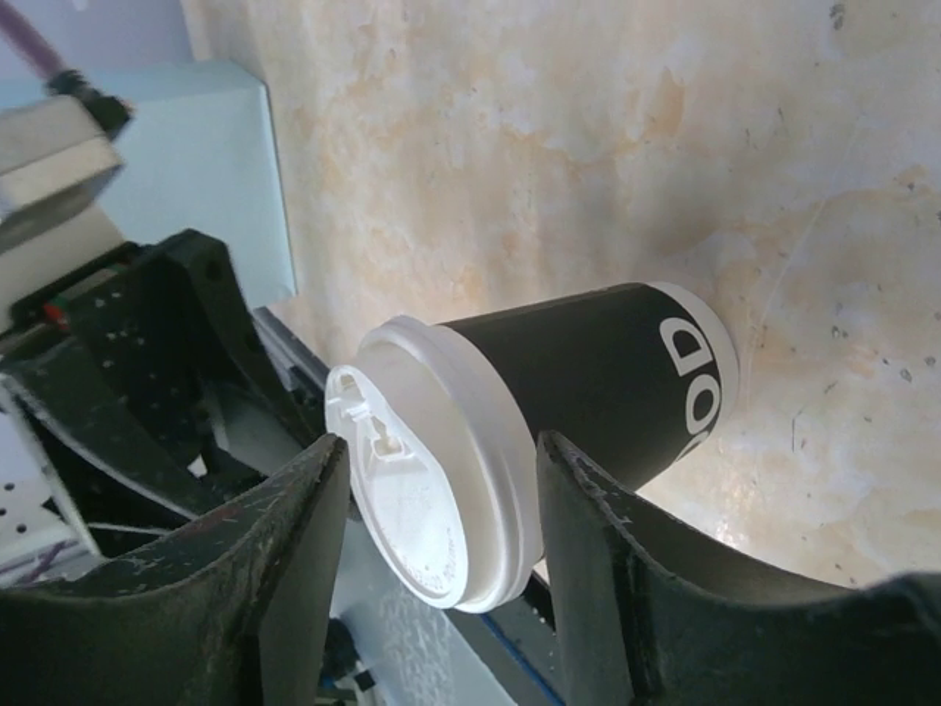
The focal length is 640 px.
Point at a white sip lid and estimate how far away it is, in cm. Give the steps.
Position in the image: (421, 411)
Edges: (386, 324), (498, 604)
Apparent span = sqrt((498 - 386)^2 + (604 - 324)^2) = 302 px
True span ≈ 8.2 cm
Distance = focal length * true span / apparent span = 640 * 8.2 / 302 = 17.4 cm
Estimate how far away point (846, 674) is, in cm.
3.8
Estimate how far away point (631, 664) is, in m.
0.07
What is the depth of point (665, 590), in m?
0.06
